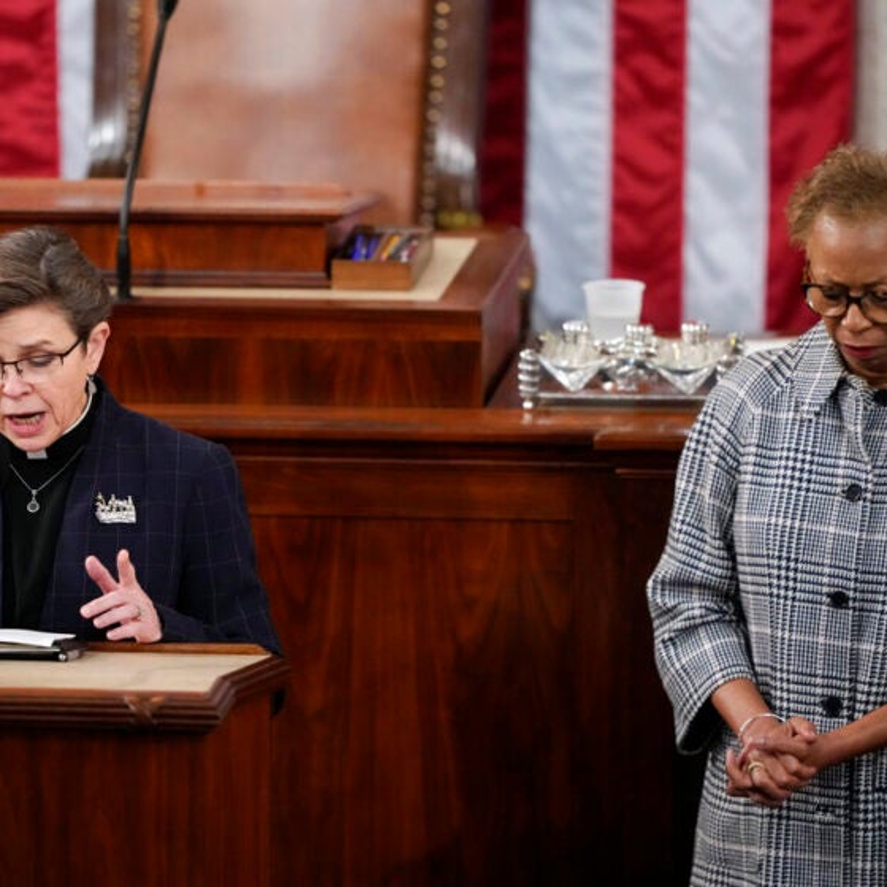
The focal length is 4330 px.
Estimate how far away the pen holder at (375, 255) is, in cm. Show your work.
Edges: (332, 257), (430, 259)
Physical size ≈ 19.5 cm
Size in the image = sqrt((430 - 332)^2 + (259 - 257)^2) = 98 px
Depth = focal length * physical size / size in the image = 4330 * 19.5 / 98 = 861.6 cm
